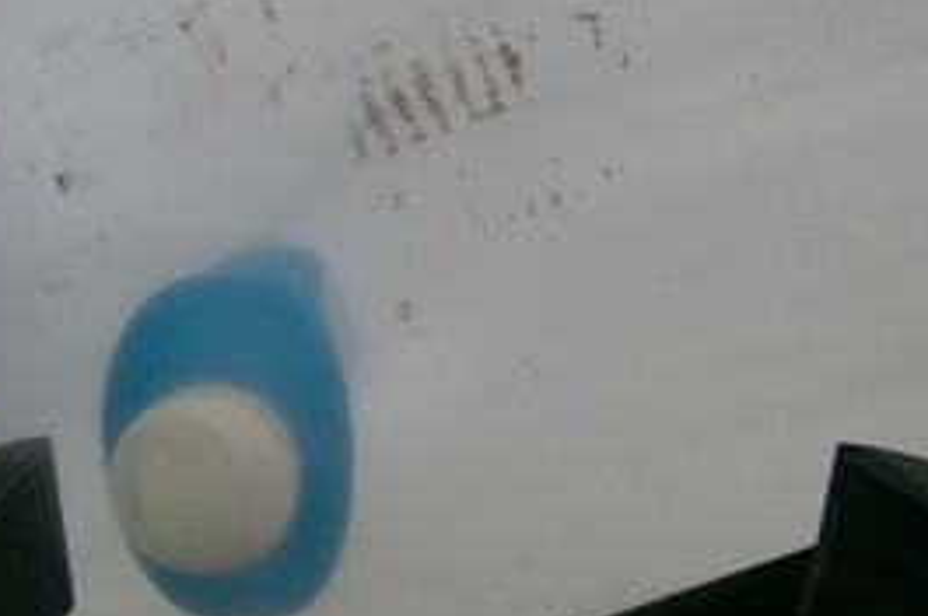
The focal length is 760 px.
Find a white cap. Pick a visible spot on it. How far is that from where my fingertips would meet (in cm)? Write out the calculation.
Where the fingertips would meet: at (422, 460), depth ≈ 11.4 cm
White cap: at (204, 460), depth ≈ 12.6 cm
Ahead = object depth − fingertip depth = 12.6 − 11.4 = 1.2 cm
Right of the fingertips ≈ -3.5 cm
Down from the fingertips ≈ 0.1 cm
Total distance = √(ahead² + right² + down²) = √(1.2² + (-3.5)² + 0.1²) = 3.7 cm
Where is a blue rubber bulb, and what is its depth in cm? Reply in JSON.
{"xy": [225, 390], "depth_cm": 13.1}
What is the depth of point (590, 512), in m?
0.334
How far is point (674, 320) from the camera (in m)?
0.316
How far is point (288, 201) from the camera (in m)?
0.303
